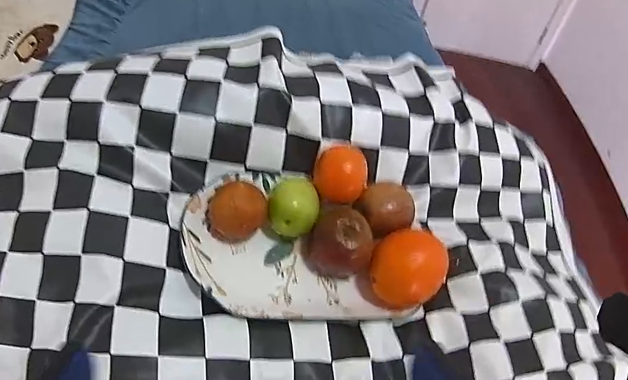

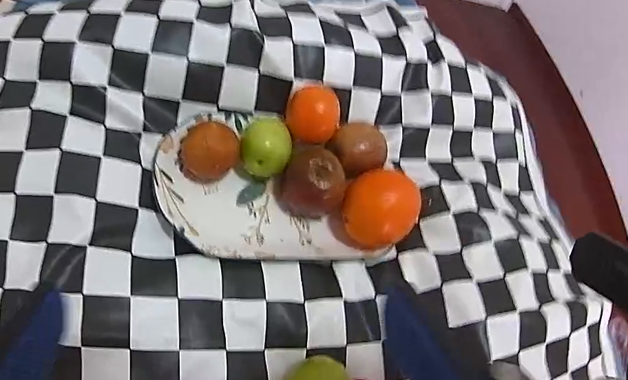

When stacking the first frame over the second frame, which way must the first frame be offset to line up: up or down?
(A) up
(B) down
A
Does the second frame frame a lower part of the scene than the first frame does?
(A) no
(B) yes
B
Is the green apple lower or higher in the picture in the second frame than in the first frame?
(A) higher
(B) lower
A
